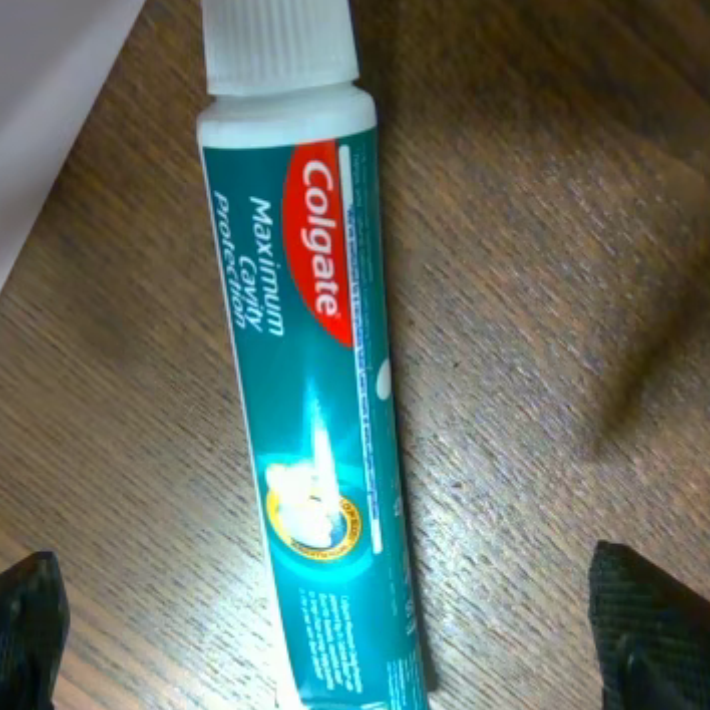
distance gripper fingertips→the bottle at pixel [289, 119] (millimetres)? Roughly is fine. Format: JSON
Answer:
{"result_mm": 64}
